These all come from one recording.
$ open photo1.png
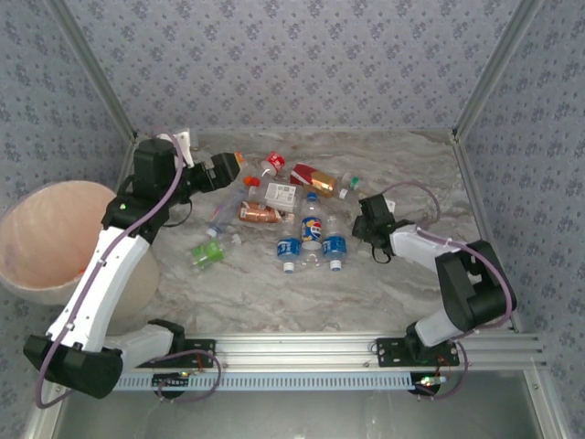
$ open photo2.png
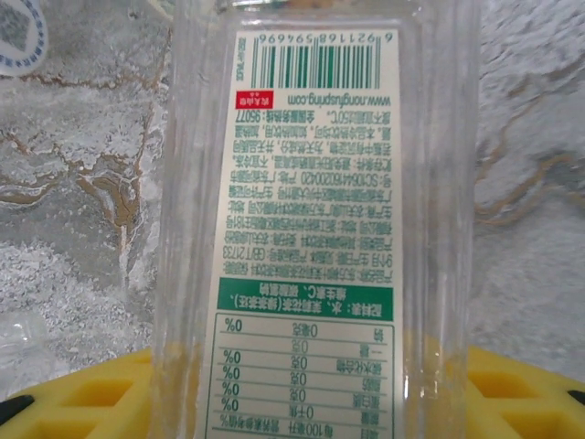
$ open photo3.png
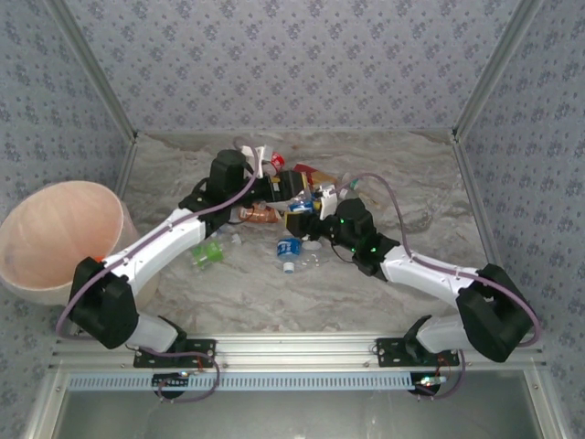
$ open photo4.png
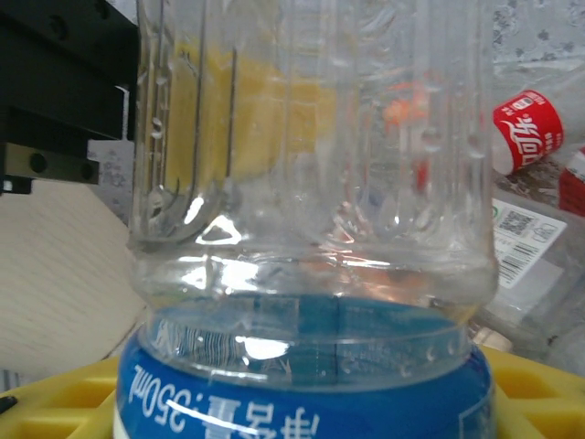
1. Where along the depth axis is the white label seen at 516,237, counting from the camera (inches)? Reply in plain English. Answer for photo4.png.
9.4 inches, roughly.
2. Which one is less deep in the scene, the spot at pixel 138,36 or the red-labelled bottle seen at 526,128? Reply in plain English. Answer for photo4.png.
The spot at pixel 138,36 is closer to the camera.
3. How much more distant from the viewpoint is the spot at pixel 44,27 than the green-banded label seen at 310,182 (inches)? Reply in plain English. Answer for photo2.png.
Roughly 2.2 inches.
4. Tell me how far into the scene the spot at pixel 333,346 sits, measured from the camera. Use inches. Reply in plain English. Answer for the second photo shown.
It's about 2.4 inches away.
